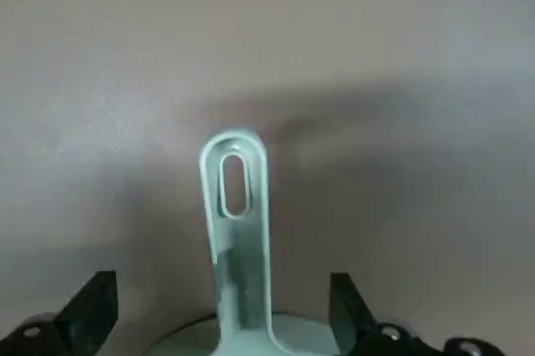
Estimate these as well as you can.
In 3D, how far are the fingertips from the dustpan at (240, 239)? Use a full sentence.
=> From the fingertips, the distance to the dustpan at (240, 239) comes to 1.5 in.
